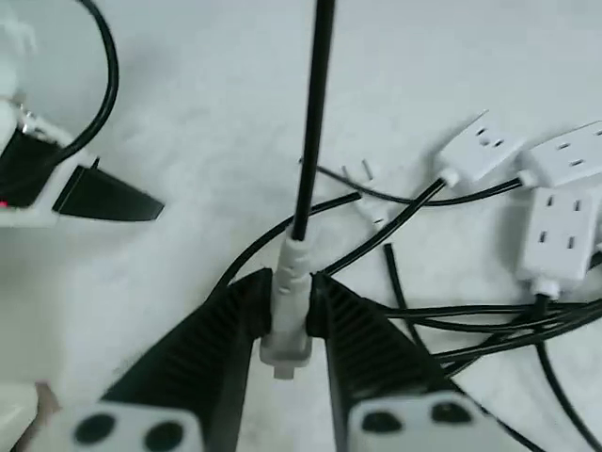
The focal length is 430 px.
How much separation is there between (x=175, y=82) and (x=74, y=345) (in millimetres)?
202

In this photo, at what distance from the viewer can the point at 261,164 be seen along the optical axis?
0.918ft

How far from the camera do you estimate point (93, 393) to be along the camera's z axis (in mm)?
222

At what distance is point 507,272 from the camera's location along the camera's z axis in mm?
224

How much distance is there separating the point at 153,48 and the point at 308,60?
0.436 feet

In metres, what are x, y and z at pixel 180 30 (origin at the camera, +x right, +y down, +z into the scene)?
(-0.097, -0.159, 0.360)

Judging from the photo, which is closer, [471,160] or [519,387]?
[519,387]

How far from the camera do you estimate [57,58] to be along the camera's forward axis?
0.360 m

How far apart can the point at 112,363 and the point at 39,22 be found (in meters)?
0.324

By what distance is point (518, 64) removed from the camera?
0.290 meters

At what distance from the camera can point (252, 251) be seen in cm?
23.9

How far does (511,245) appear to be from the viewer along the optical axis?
0.755 feet

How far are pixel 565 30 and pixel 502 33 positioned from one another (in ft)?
0.137

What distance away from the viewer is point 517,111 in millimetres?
271

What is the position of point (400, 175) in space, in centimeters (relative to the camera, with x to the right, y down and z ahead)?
(6.4, -2.7, 26.1)

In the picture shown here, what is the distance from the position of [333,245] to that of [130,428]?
0.591ft

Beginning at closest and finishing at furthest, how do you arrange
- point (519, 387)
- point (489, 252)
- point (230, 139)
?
1. point (519, 387)
2. point (489, 252)
3. point (230, 139)

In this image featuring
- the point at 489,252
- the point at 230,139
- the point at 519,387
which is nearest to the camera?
the point at 519,387

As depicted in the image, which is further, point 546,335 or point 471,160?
point 471,160

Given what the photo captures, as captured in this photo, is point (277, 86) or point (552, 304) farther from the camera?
point (277, 86)

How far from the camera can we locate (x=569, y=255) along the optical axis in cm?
21.6

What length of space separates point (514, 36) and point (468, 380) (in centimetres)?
24.0

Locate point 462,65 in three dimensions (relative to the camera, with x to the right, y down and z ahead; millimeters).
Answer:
(115, -107, 296)
